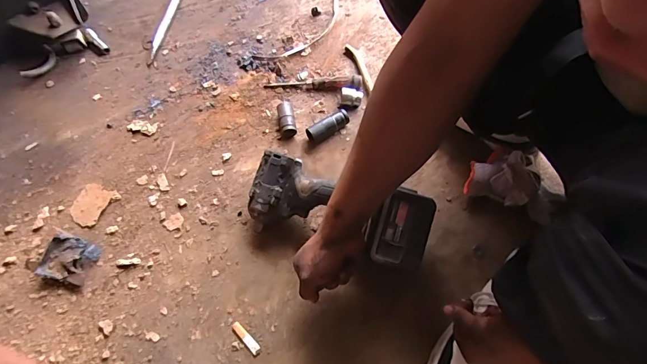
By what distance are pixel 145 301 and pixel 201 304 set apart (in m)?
0.080

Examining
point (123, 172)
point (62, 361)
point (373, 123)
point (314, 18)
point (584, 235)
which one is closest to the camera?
point (584, 235)

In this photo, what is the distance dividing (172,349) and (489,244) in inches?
19.49

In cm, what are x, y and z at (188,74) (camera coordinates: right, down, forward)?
(-26.9, -21.5, 73.6)

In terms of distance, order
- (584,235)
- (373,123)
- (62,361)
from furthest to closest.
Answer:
1. (62,361)
2. (373,123)
3. (584,235)

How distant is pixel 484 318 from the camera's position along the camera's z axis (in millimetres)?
419

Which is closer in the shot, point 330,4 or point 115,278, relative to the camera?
point 115,278

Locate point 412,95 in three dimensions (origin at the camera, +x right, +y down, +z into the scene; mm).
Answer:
(87, -84, 353)

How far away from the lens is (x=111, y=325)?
0.521 meters

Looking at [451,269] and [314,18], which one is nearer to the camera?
[451,269]

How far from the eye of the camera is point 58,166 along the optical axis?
0.643 metres

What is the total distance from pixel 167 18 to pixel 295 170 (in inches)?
19.92

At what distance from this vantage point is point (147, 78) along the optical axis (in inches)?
28.77

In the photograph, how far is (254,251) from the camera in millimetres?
576

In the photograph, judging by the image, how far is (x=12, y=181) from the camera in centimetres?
62.7

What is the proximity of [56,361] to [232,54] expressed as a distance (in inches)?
23.26

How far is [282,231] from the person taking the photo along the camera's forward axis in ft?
1.950

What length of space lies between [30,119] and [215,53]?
359 millimetres

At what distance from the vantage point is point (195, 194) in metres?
0.617

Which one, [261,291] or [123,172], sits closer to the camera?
[261,291]

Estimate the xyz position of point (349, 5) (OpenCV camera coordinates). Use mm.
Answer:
(59, -391, 807)

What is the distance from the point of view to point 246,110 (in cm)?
69.4

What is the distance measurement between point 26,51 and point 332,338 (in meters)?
0.806
